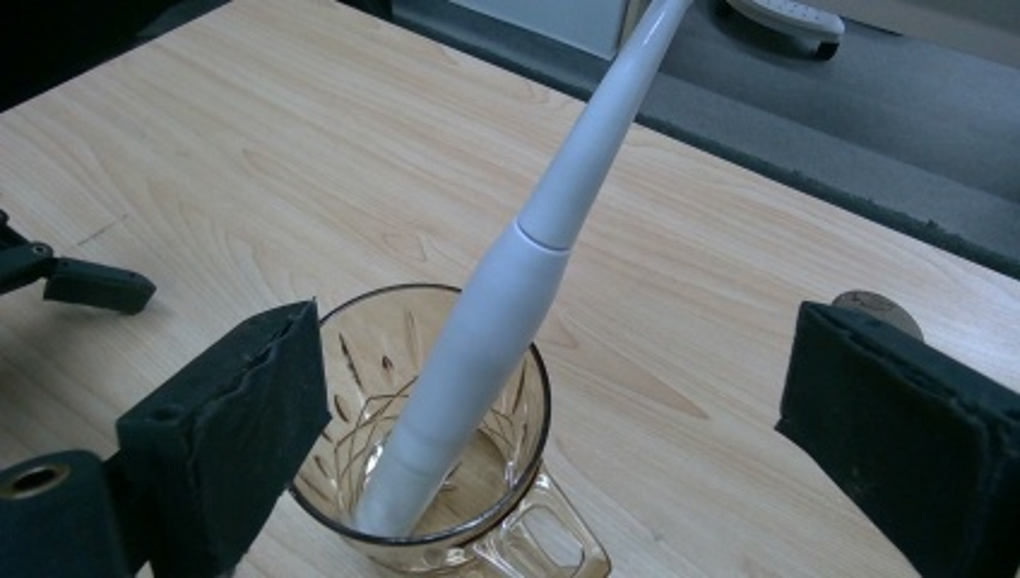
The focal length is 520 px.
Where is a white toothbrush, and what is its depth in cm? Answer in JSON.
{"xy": [542, 242], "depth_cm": 12.4}
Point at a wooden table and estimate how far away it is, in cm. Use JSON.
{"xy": [241, 145], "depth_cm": 34.4}
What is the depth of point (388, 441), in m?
0.178
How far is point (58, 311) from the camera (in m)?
0.266
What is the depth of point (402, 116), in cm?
36.8
